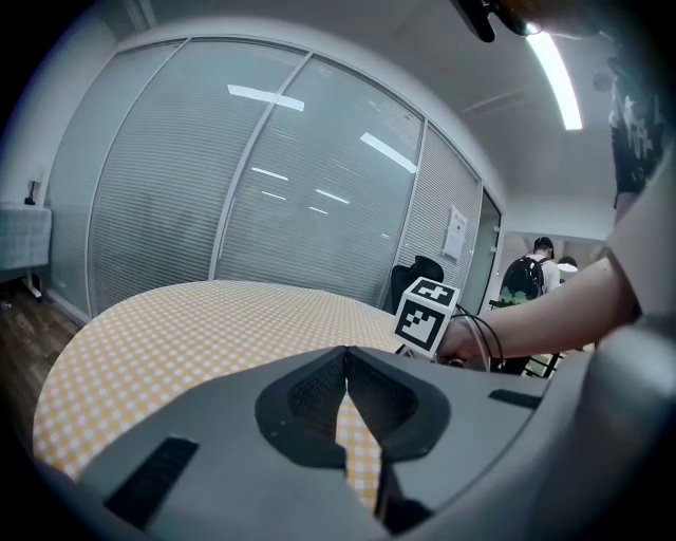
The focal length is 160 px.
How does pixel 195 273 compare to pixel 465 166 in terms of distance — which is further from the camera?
pixel 465 166

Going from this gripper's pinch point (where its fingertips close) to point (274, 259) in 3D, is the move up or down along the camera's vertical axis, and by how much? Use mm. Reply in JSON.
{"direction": "up", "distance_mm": 110}

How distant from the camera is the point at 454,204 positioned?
1.284m

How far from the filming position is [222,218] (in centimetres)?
67.8

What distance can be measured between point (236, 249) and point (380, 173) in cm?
100.1

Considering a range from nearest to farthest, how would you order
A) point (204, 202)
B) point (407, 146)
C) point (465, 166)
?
point (204, 202) < point (407, 146) < point (465, 166)

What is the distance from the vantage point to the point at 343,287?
3.298ft

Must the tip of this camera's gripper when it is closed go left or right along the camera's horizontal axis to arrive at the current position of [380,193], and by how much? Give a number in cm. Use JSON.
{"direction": "right", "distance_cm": 26.2}

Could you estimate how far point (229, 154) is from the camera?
2.057 feet

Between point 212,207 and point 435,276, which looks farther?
point 435,276

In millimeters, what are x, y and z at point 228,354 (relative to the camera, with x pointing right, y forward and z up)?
(-194, 225, -148)

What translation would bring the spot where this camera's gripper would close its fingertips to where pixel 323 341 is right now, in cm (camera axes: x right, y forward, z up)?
(-4.8, 25.7, -12.2)

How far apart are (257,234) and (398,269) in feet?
2.840

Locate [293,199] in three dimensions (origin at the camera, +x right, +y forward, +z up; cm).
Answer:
(-25.4, 80.2, 38.3)

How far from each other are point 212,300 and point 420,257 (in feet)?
3.640

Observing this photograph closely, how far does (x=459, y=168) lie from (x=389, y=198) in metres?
1.100

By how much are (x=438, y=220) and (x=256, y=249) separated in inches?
55.66

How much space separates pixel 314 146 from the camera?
2.558ft

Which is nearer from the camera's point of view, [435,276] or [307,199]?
[307,199]

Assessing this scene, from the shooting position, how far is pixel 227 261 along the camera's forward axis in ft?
2.407

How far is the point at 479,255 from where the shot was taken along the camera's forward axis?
69.65 inches

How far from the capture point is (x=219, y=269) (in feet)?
2.370

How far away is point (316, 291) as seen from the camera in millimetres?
825

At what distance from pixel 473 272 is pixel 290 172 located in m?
2.355

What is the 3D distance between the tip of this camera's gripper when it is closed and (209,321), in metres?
0.353

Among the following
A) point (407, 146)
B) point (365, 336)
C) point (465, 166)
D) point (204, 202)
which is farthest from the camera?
point (465, 166)

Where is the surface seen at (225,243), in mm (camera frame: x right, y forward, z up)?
(-592, 715, 136)
